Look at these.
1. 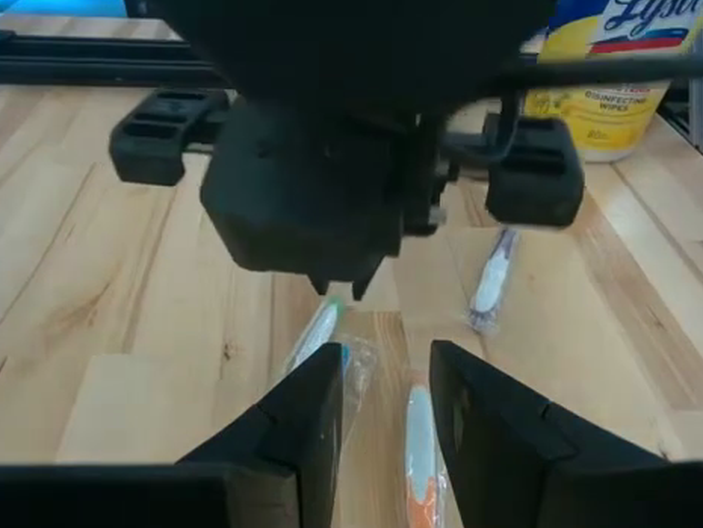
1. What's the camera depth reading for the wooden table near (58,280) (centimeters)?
30.0
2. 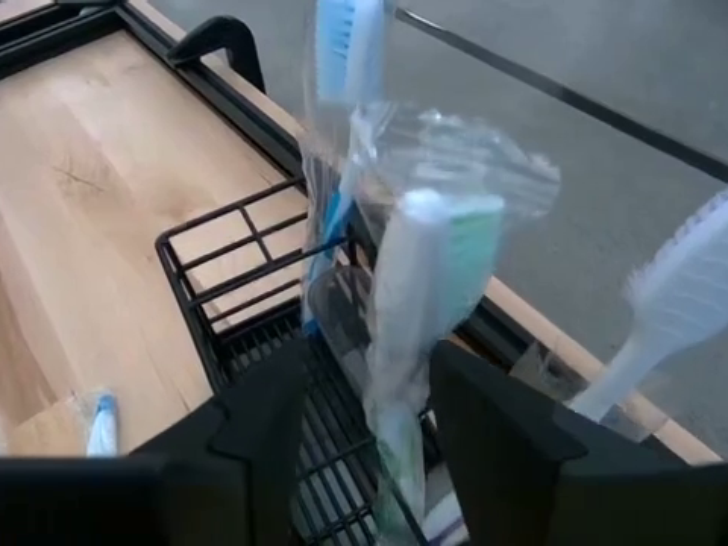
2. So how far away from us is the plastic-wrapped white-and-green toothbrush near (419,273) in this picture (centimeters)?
9.7
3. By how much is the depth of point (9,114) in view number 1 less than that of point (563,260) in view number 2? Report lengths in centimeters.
92.1
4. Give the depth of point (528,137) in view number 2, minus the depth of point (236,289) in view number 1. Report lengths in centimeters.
135.0
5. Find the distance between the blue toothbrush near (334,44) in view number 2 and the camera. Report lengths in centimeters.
12.3
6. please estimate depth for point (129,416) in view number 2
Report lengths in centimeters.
25.1
